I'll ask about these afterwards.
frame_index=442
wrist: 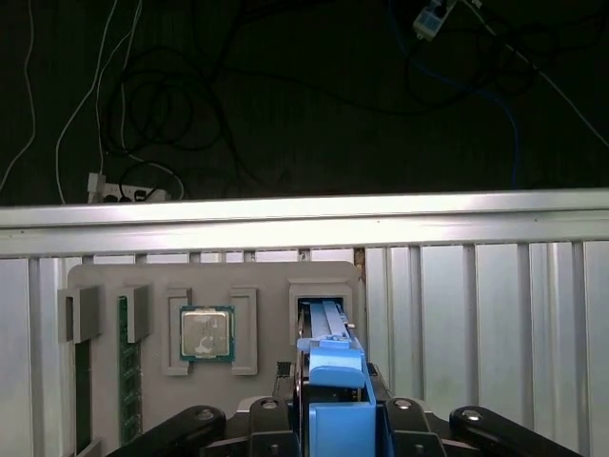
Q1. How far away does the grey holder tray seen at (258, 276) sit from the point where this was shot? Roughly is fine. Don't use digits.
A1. two hundred seventy millimetres

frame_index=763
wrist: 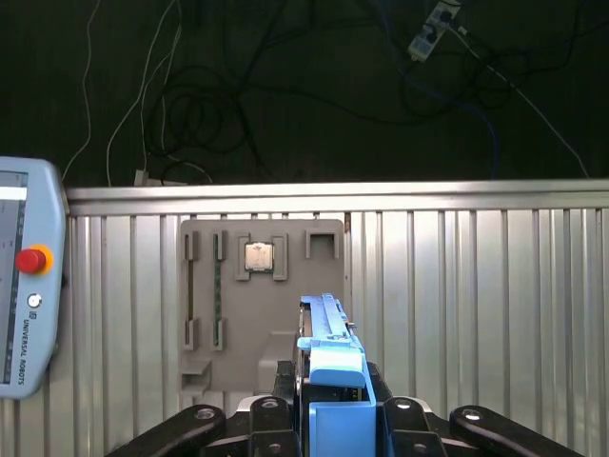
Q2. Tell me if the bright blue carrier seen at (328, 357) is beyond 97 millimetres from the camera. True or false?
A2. true

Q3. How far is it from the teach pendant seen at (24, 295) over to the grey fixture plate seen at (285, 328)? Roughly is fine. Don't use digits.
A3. three hundred twenty-four millimetres

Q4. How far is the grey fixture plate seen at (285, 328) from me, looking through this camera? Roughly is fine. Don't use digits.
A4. four hundred seventy-four millimetres

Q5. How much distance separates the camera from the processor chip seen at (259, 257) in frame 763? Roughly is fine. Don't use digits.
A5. four hundred sixty-five millimetres

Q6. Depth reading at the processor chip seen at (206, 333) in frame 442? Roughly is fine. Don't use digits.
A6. two hundred fifty-eight millimetres

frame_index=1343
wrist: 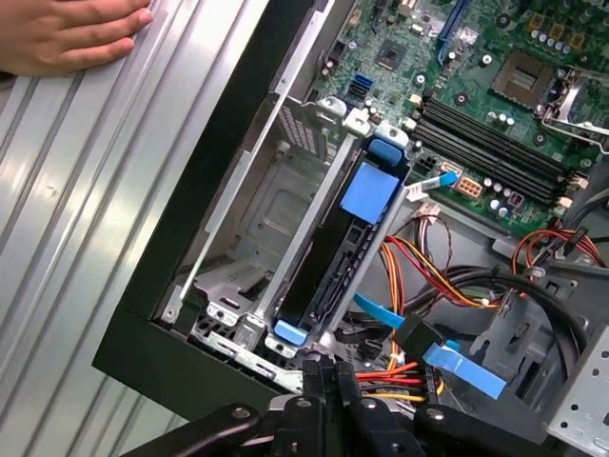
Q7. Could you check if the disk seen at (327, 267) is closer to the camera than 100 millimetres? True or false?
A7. false

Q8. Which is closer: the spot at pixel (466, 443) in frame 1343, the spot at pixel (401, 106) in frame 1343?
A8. the spot at pixel (466, 443) in frame 1343

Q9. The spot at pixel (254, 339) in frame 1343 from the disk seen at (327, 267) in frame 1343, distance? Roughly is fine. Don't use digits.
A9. fifty-six millimetres

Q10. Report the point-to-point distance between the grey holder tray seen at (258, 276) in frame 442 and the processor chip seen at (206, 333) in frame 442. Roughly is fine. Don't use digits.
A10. fifty-two millimetres

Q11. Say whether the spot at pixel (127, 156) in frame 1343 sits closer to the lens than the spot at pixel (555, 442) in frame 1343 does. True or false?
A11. false

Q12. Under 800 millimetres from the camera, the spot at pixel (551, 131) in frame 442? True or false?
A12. false

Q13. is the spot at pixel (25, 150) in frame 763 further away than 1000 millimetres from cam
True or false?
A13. true

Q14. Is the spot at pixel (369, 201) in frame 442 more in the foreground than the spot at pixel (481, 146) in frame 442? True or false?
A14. true

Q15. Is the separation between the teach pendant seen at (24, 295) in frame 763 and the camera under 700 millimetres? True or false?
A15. true

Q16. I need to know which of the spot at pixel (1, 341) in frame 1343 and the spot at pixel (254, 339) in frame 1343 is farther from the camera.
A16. the spot at pixel (1, 341) in frame 1343

